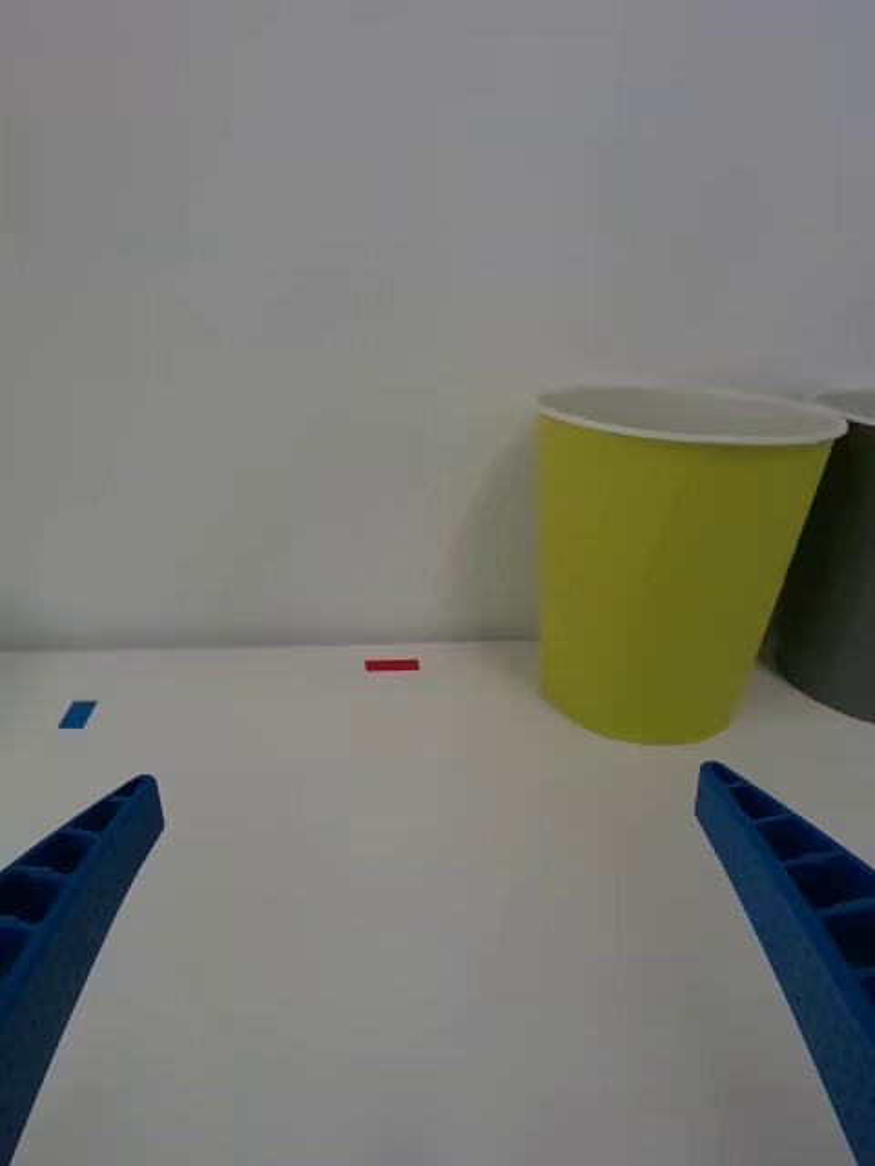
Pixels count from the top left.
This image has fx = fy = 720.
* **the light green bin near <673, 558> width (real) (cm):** 16.8
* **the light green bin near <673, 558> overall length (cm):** 28.2
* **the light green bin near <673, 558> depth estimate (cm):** 44.7
